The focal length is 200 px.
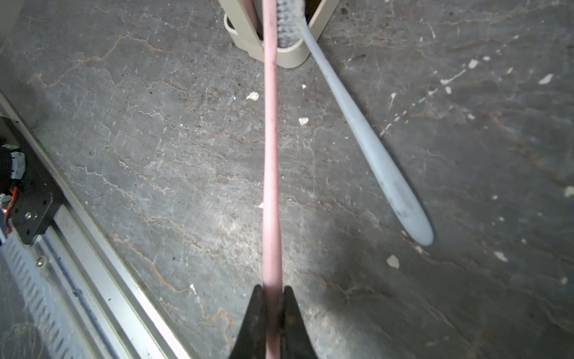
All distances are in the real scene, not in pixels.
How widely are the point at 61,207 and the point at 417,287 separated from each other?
36.4cm

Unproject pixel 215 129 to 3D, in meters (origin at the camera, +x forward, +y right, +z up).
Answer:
(0.186, -0.056, 0.043)

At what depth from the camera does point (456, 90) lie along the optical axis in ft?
0.432

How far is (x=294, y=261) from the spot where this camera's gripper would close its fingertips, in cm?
5.6

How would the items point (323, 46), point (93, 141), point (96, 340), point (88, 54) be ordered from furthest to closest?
1. point (88, 54)
2. point (93, 141)
3. point (96, 340)
4. point (323, 46)

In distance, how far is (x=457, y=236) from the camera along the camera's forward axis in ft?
0.402

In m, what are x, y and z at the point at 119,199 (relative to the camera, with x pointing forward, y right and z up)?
(0.212, -0.165, -0.019)

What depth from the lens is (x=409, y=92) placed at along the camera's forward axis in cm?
14.0

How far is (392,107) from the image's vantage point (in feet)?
0.466

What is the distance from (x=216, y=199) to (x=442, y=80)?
18.6cm

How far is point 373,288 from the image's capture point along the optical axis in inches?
5.21

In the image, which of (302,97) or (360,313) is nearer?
(360,313)

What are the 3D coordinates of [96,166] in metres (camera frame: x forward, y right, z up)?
(0.229, -0.204, 0.014)

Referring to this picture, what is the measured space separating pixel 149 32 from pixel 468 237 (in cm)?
34.0

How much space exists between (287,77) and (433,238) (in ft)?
0.497

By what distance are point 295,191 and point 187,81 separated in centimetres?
15.3

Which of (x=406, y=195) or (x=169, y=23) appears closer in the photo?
(x=406, y=195)

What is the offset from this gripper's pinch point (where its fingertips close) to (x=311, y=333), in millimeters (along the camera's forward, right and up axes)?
(45, 24, -49)

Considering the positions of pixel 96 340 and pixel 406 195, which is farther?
pixel 96 340

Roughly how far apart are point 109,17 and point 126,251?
10.73 inches

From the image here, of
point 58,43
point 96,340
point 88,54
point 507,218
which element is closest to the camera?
point 507,218

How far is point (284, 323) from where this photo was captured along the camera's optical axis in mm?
70

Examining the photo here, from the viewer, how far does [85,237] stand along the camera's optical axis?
0.221 metres

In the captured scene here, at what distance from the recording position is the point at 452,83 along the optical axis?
0.133m

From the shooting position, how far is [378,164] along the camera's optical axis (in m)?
0.136

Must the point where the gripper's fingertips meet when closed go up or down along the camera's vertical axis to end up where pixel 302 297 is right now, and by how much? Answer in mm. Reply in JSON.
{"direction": "down", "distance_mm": 29}

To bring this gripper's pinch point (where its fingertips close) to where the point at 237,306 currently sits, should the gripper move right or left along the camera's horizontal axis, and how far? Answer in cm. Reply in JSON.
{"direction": "left", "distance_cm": 3.1}
